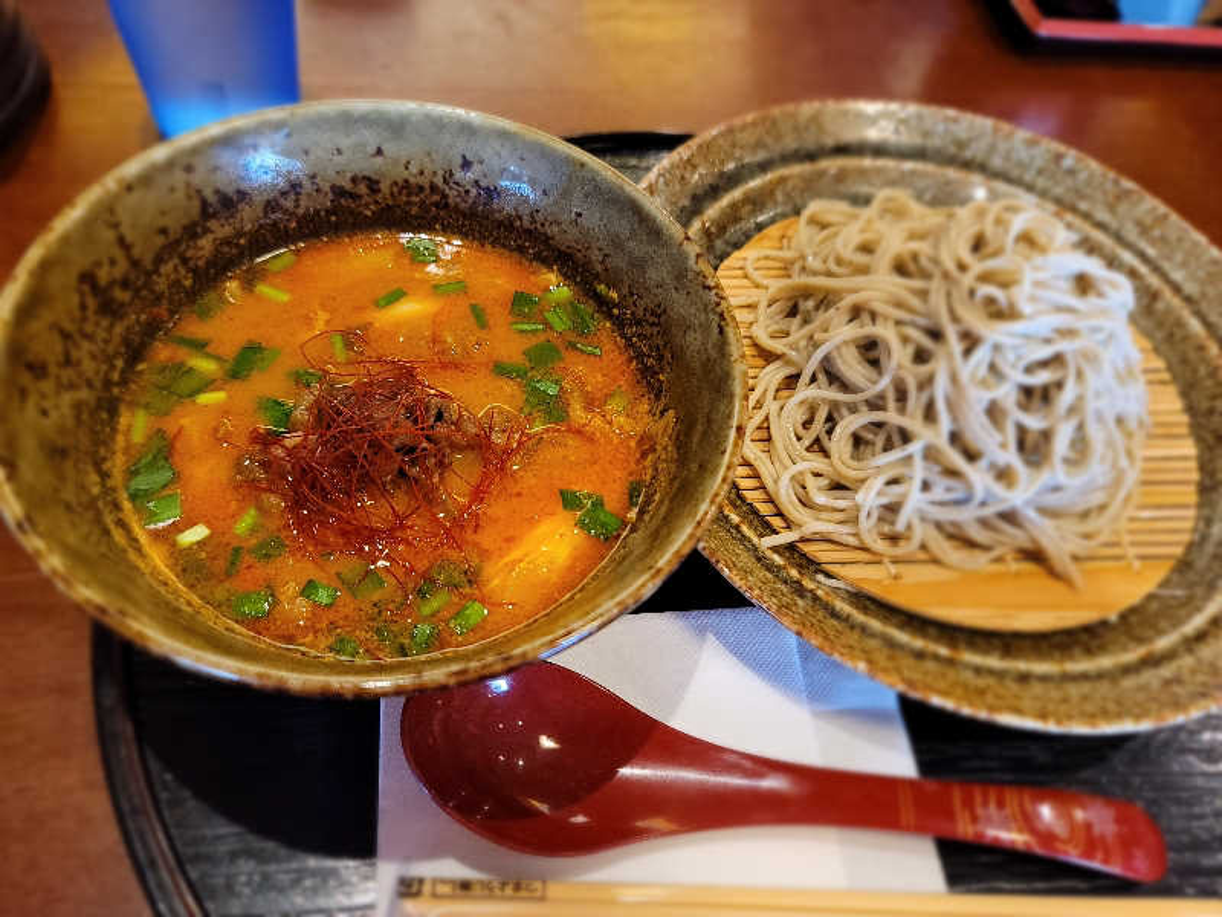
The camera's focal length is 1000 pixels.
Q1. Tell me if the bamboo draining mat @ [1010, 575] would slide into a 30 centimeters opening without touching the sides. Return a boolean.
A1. true

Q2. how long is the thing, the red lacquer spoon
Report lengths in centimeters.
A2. around 21.2 centimeters

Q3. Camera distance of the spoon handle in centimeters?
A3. around 27.2 centimeters

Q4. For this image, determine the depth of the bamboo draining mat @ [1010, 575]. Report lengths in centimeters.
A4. around 32.7 centimeters

